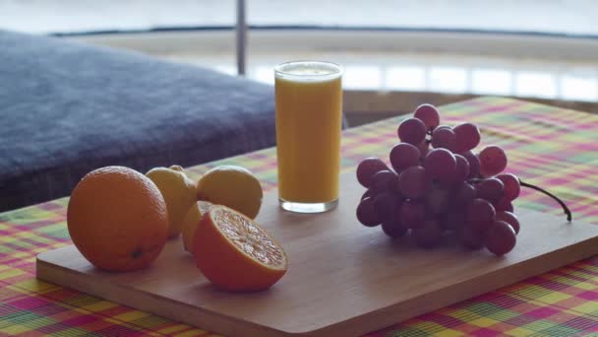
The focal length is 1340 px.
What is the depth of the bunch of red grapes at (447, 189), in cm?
111.4
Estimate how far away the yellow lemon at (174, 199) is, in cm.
114.1
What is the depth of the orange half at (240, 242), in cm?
101.8
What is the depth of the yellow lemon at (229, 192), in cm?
115.8
